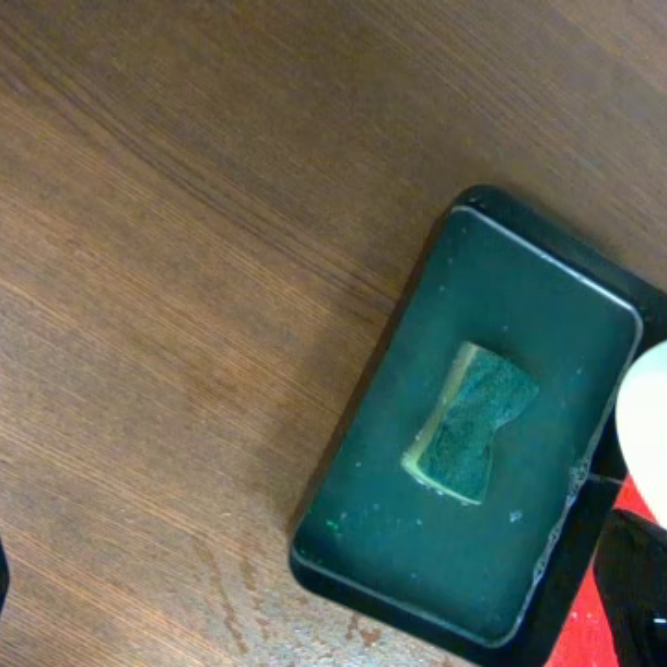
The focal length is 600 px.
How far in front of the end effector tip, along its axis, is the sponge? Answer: 268 mm.
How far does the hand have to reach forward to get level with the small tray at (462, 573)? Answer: 222 mm.
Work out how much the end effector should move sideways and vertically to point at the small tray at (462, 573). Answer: 106 mm right, 250 mm down.
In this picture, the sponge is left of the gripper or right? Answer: Right.
